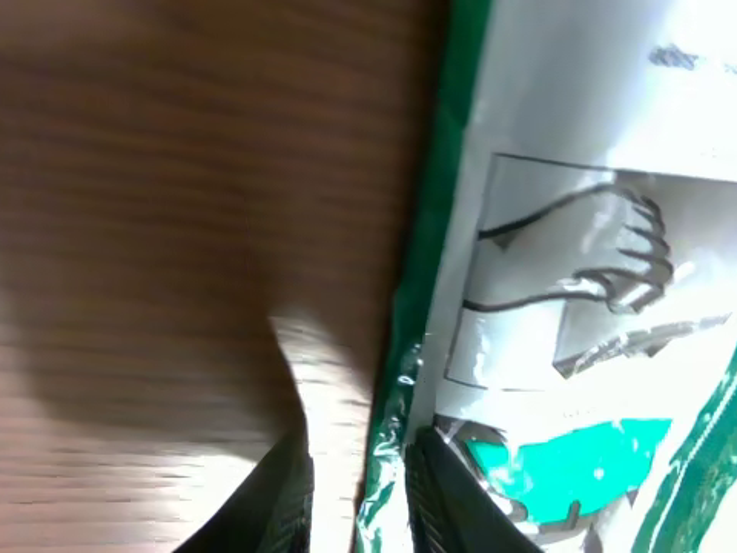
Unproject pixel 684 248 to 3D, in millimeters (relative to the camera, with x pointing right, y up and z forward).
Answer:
(58, 5, 93)

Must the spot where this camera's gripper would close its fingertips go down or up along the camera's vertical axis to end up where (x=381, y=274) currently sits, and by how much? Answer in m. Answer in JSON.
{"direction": "up", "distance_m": 0.034}

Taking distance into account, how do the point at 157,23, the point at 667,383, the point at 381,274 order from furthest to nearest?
the point at 667,383 > the point at 381,274 > the point at 157,23

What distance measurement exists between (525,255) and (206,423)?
6.1 cm

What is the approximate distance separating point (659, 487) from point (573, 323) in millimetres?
63

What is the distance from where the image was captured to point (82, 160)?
0.063 m

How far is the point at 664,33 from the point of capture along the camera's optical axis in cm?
7.3

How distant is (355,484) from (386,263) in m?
0.047

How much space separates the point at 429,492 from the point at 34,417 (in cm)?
6.2

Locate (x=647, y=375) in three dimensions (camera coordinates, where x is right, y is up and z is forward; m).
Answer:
(0.058, -0.021, 0.105)

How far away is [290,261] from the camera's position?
0.076 m

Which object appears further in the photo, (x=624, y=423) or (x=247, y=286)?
(x=624, y=423)

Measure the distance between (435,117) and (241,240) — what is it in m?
0.033

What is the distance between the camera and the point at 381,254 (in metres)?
0.079

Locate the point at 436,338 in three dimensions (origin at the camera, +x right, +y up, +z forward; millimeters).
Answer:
(12, -11, 87)

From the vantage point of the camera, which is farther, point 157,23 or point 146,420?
point 146,420

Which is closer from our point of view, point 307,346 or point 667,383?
point 307,346

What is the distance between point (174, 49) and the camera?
61 millimetres

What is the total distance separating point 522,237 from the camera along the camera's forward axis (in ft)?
0.271

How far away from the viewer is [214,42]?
0.202ft

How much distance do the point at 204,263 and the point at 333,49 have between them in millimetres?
35

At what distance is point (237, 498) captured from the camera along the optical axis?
0.217 feet

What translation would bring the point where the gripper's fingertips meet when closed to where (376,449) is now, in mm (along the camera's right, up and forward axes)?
(5, 1, -1)

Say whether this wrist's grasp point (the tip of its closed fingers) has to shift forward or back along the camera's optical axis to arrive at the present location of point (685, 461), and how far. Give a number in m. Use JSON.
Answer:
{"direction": "forward", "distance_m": 0.027}

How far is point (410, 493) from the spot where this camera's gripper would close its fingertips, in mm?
13

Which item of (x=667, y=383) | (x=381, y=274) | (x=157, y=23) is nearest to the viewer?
(x=157, y=23)

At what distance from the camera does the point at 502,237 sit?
0.082 metres
